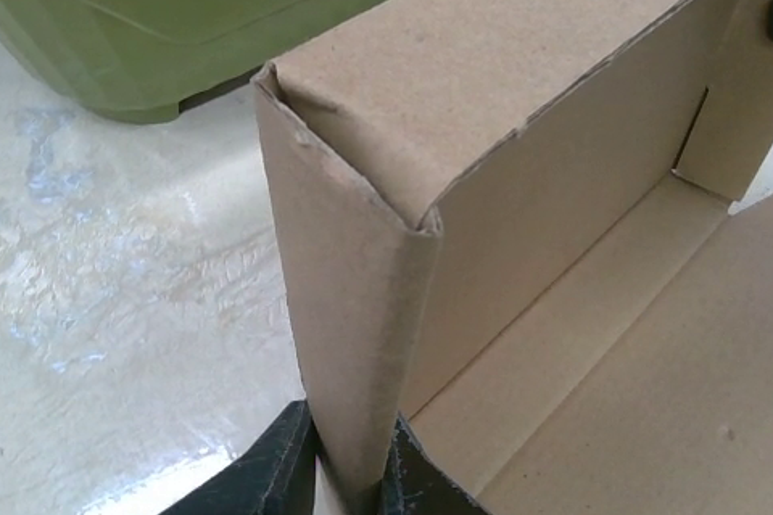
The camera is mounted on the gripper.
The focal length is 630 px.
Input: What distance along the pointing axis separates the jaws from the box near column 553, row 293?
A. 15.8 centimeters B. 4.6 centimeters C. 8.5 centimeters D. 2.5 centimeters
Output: C
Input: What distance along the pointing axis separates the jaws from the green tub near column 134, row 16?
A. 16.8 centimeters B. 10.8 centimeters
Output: A
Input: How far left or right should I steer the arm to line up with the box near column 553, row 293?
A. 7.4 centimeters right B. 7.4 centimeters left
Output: A
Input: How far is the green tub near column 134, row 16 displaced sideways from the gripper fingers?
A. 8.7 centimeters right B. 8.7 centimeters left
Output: B
